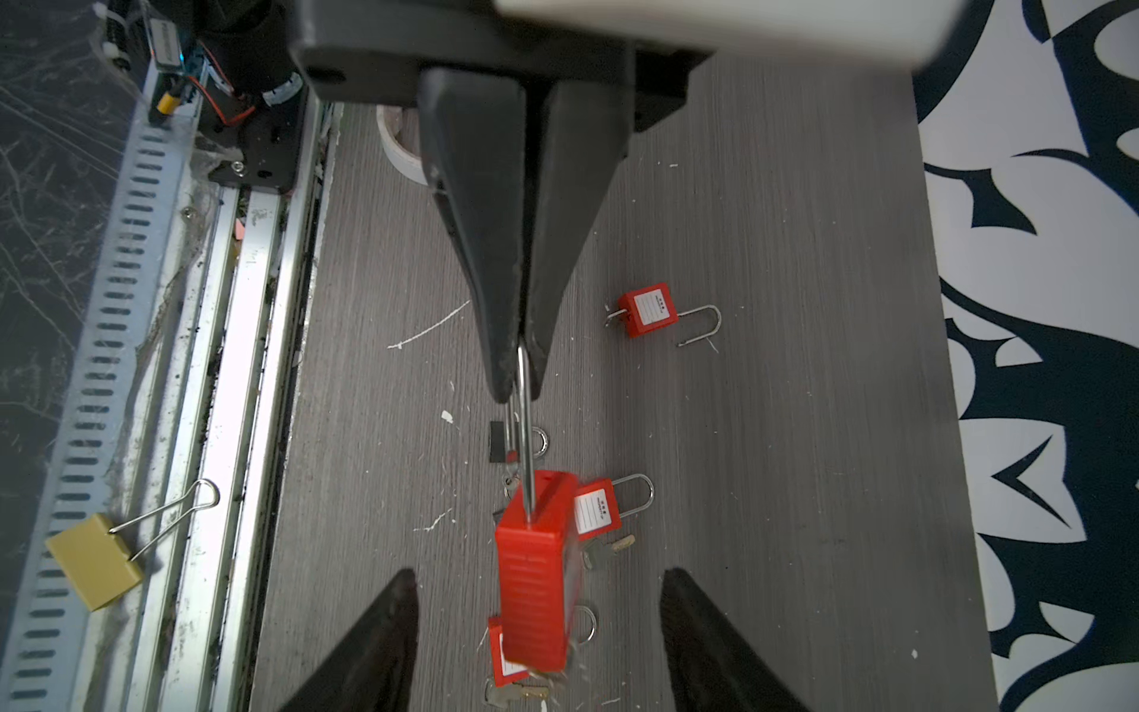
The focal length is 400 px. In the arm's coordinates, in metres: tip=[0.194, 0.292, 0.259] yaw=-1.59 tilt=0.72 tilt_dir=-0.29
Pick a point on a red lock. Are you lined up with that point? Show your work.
Red lock: at (540, 552)
Where the gripper would land, going straight down: (519, 560)
Gap right in the image ≈ 0.005 m
Gap up in the image ≈ 0.002 m
Image right, in the arm's axes = (cos(yaw), sin(yaw)) = (cos(-1.59), sin(-1.59)) = (-0.019, -1.000)
Image up, in the arm's axes = (-sin(yaw), cos(yaw)) = (1.000, -0.019)
Move = gap right × image right + gap up × image up = 0.005 × (-0.019, -1.000) + 0.002 × (1.000, -0.019) = (0.002, -0.005) m
Target = tip + move = (0.194, 0.292) + (0.002, -0.005) = (0.196, 0.287) m
Distance to move = √(0.002² + (-0.005)²) = 0.005 m
Lined up (within 0.02 m)? 0.005 < 0.02, so yes
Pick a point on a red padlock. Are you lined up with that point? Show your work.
Red padlock: at (595, 502)
Where the gripper would land, going straight down: (519, 560)
Gap right in the image ≈ 0.102 m
Gap up in the image ≈ -0.007 m (measured in the arm's xy plane; from this camera angle, the point appears above the landing spot)
Image right, in the arm's axes = (cos(yaw), sin(yaw)) = (cos(-1.59), sin(-1.59)) = (-0.019, -1.000)
Image up, in the arm's axes = (-sin(yaw), cos(yaw)) = (1.000, -0.019)
Move = gap right × image right + gap up × image up = 0.102 × (-0.019, -1.000) + (-0.007) × (1.000, -0.019) = (-0.009, -0.102) m
Target = tip + move = (0.194, 0.292) + (-0.009, -0.102) = (0.185, 0.190) m
Distance to move = √((-0.009)² + (-0.102)²) = 0.102 m
Lined up (within 0.02 m)? 0.102 ≥ 0.02, so no
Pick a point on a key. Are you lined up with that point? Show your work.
Key: at (598, 552)
Where the gripper would land, going straight down: (519, 560)
Gap right in the image ≈ 0.112 m
Gap up in the image ≈ -0.049 m (measured in the arm's xy plane; from this camera angle, the point appears above the landing spot)
Image right, in the arm's axes = (cos(yaw), sin(yaw)) = (cos(-1.59), sin(-1.59)) = (-0.019, -1.000)
Image up, in the arm's axes = (-sin(yaw), cos(yaw)) = (1.000, -0.019)
Move = gap right × image right + gap up × image up = 0.112 × (-0.019, -1.000) + (-0.049) × (1.000, -0.019) = (-0.051, -0.111) m
Target = tip + move = (0.194, 0.292) + (-0.051, -0.111) = (0.143, 0.181) m
Distance to move = √((-0.051)² + (-0.111)²) = 0.122 m
Lined up (within 0.02 m)? 0.122 ≥ 0.02, so no
